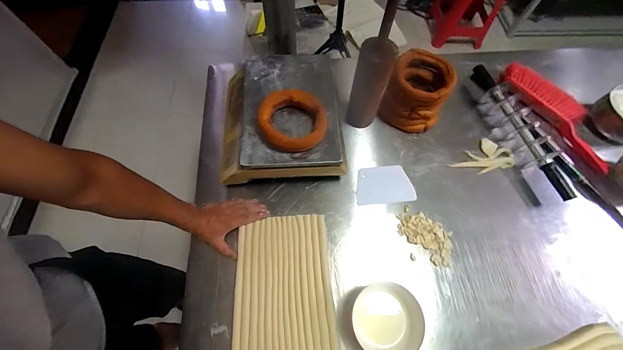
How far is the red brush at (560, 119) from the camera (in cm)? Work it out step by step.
Opposite edges: (506, 66), (609, 167)
True size across the view ≈ 41.7 cm
Size in pixels = √((609 - 506)² + (167 - 66)²) = 144 px
Focal length ≈ 260 px
Distance = focal length · true size / size in pixels = 260 · 41.7 / 144 = 75.3 cm
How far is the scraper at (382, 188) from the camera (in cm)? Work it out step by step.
Opposite edges: (356, 194), (415, 189)
True size across the view ≈ 15.5 cm
Size in pixels = √((415 - 356)² + (194 - 189)²) = 59 px
Distance = focal length · true size / size in pixels = 260 · 15.5 / 59 = 68.3 cm
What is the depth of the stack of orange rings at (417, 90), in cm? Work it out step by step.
Opposite edges: (436, 54), (398, 129)
True size across the view ≈ 23.4 cm
Size in pixels = √((436 - 398)² + (129 - 54)²) = 84 px
Distance = focal length · true size / size in pixels = 260 · 23.4 / 84 = 72.4 cm
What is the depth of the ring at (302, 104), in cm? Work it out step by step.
Opposite edges: (257, 120), (327, 120)
True size across the view ≈ 16.0 cm
Size in pixels = 327 - 257 = 70 px
Distance = focal length · true size / size in pixels = 260 · 16.0 / 70 = 59.4 cm
